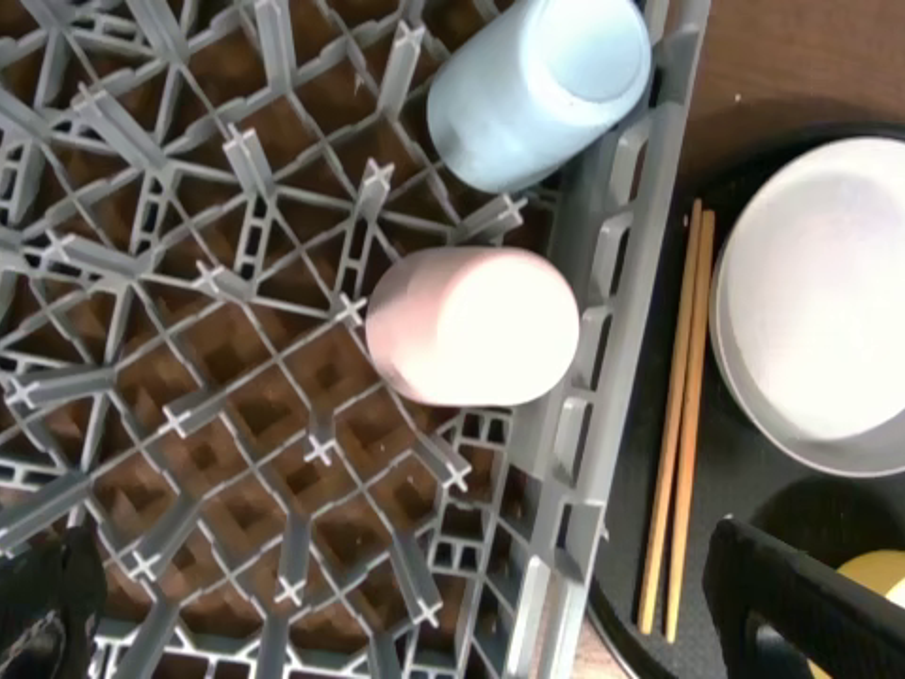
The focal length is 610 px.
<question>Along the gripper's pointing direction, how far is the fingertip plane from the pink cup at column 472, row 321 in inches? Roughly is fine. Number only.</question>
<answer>5</answer>
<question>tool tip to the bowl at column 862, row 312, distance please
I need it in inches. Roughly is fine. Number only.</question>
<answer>15</answer>
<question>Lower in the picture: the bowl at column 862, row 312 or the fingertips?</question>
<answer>The fingertips</answer>
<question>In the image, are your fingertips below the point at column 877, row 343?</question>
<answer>Yes</answer>
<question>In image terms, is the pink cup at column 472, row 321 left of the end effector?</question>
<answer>No</answer>
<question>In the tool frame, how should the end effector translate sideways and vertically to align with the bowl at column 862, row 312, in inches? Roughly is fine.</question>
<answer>right: 11, down: 3</answer>
